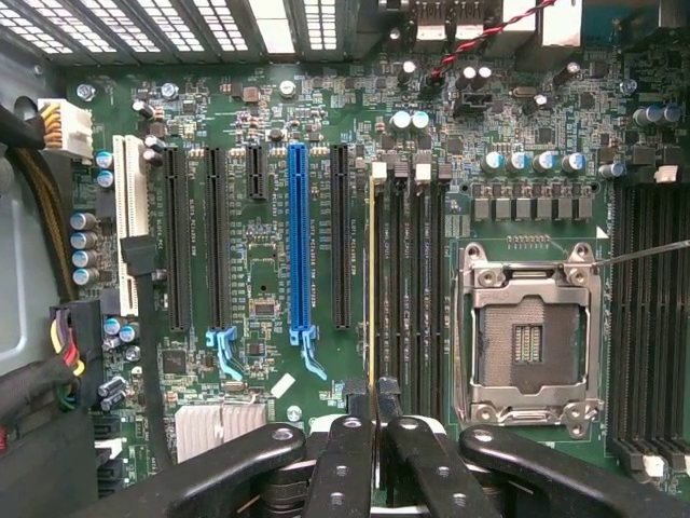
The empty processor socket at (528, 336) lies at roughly 21.6 cm from the camera.
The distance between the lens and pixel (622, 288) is 21.7 cm.
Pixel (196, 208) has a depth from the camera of 21.5 cm.
